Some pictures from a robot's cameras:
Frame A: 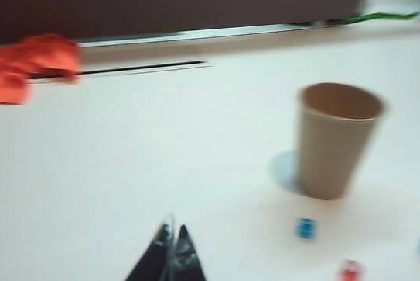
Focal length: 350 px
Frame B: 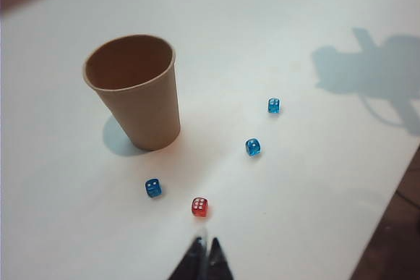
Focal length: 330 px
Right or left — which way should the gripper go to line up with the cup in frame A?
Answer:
right
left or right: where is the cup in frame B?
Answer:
left
